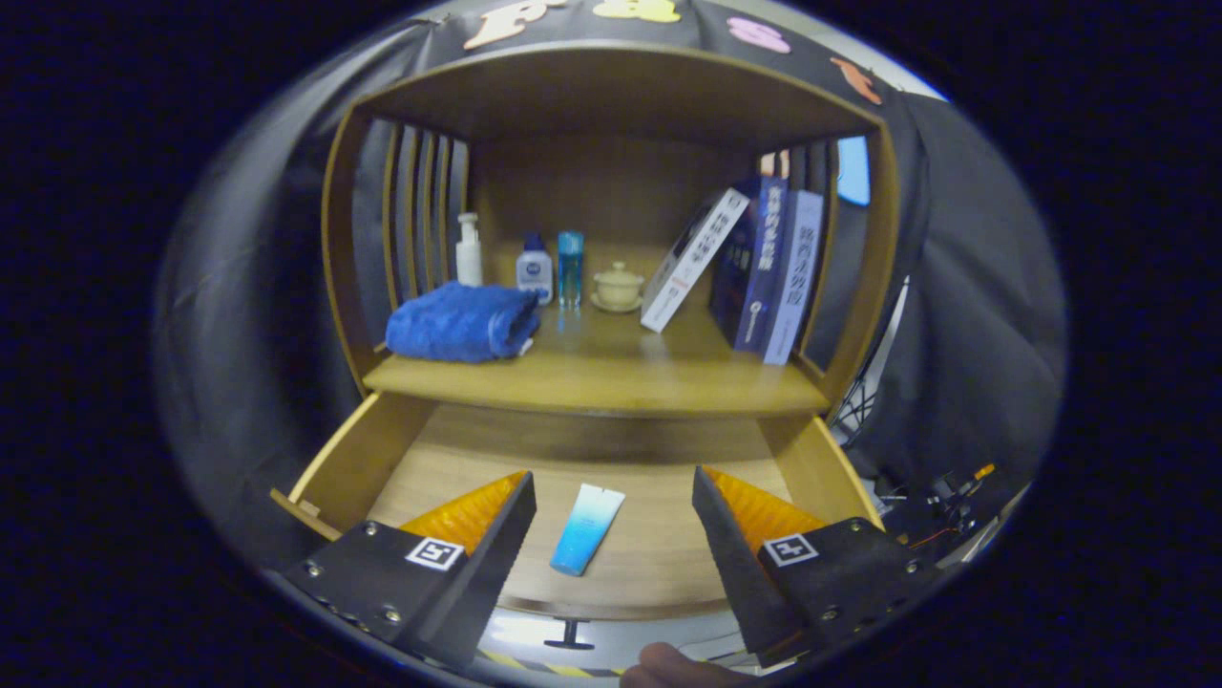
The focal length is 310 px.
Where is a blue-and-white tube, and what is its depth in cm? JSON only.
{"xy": [586, 528], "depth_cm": 24.3}
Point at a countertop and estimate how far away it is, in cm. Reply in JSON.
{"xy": [612, 377], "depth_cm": 32.0}
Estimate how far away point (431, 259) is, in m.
0.38
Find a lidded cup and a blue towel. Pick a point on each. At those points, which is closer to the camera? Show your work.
Lidded cup: at (618, 287), depth ~ 45.4 cm
Blue towel: at (461, 323), depth ~ 29.2 cm
Comparison: 29.2 < 45.4
Answer: blue towel
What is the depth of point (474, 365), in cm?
31.7
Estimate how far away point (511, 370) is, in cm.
31.6
